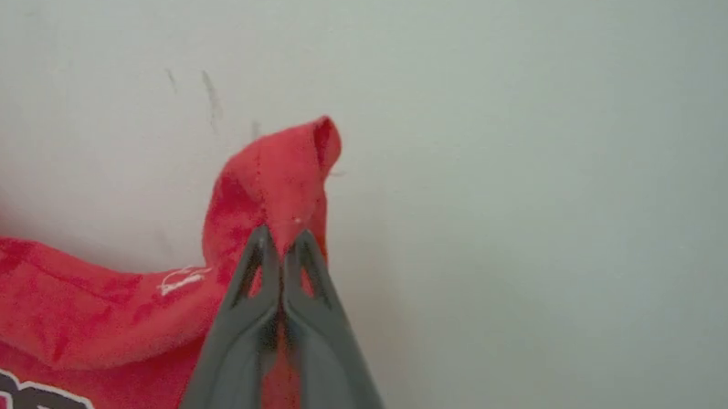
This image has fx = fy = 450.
depth diff the spot at column 480, row 331 - the spot at column 376, row 194 (cm): 2.6
the spot at column 146, row 24 or the spot at column 65, row 229 farther away: spot at column 65, row 229
estimated 3D distance, the spot at column 596, row 376 to the spot at column 146, row 24 (cm): 20.8
distance from camera to the spot at column 444, row 241 (cm): 16.1
range to the spot at column 554, row 101 (cm): 17.8
spatial distance the spot at column 376, row 194 to the spot at column 444, row 241 (cm): 2.8
camera-to-spot at column 596, row 376 distance (cm): 18.7
